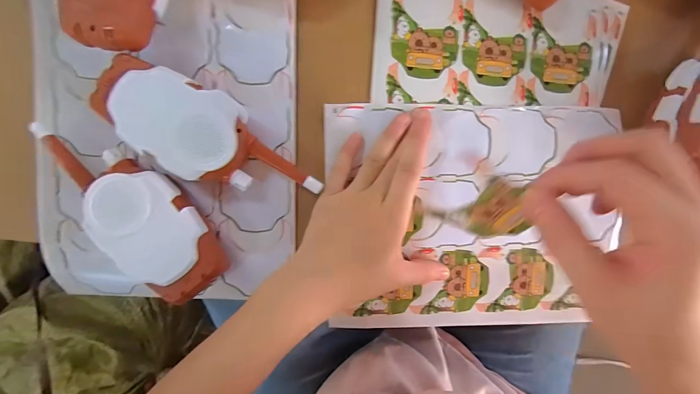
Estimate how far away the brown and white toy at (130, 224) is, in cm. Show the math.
Opposite edges: (33, 122), (202, 291)
Actual size ≈ 18.2 cm
Size in the image = √((202 - 33)² + (291 - 122)²) = 239 px
Focal length ≈ 330 px
Distance = focal length · actual size / size in the image = 330 · 18.2 / 239 = 25.1 cm
